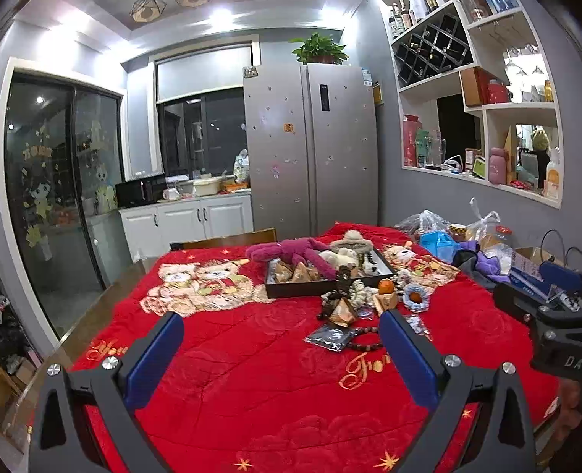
**Question:** Which is nearer to the camera, would you say: the spot at <196, 102> or the spot at <265, 67>?
**Answer:** the spot at <265, 67>

**Question:** Can you tell me whether the spot at <193, 179> or the spot at <152, 195> is closer to the camera?
**Answer:** the spot at <152, 195>

**Question:** Which has the larger depth value, the spot at <403, 145> or the spot at <89, 185>?
**Answer:** the spot at <89, 185>

**Question:** The spot at <265, 67> from the spot at <152, 195>, distance?
**Answer:** about 4.8 feet

**Question:** Roughly how far is the spot at <196, 102> from the spot at <89, 185> in the actual scene?
**Answer:** about 4.4 feet

**Question:** Estimate how far from the lens the spot at <267, 125> is.
**Answer:** about 4.6 feet

